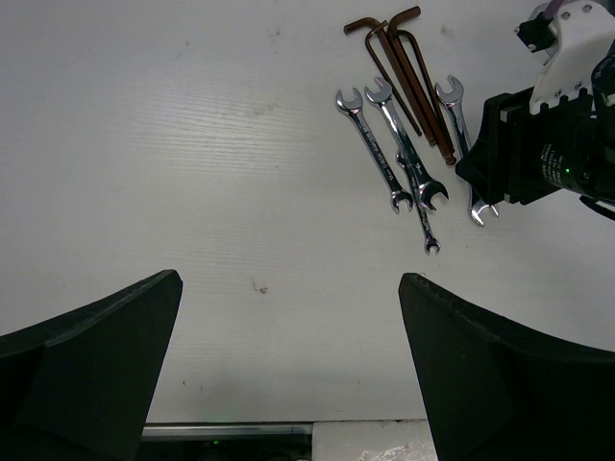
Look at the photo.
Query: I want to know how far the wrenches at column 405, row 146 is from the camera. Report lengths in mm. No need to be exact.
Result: Somewhere near 406 mm.
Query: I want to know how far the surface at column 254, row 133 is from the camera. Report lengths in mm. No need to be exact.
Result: Somewhere near 390 mm.
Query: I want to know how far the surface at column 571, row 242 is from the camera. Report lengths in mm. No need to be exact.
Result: Somewhere near 434 mm.
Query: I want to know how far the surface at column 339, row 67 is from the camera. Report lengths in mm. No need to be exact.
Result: Somewhere near 403 mm.
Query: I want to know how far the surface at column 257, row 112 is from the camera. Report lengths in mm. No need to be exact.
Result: Somewhere near 390 mm.
